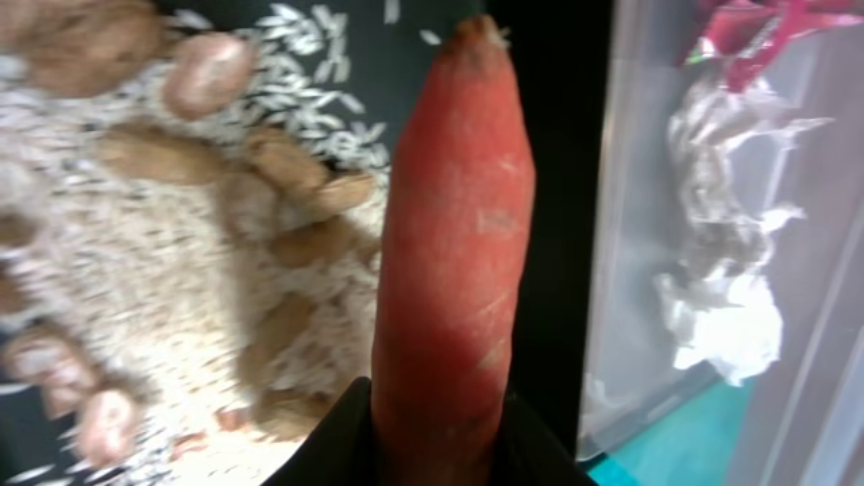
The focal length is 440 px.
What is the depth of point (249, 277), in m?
0.114
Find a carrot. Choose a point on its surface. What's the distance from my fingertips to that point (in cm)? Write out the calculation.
Where the fingertips would meet: pixel (429, 399), depth ≈ 9.5 cm
Carrot: pixel (454, 243), depth ≈ 6.9 cm
Forward = object depth - fingertip depth = 6.9 - 9.5 = -2.6 cm
Right of the fingertips ≈ 0.4 cm
Down from the fingertips ≈ -3.4 cm
Straight-line distance = sqrt(forward^2 + right^2 + down^2) = sqrt((-2.6)^2 + 0.4^2 + (-3.4)^2) = 4.3 cm
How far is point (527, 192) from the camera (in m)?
0.073
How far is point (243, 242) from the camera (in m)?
0.111
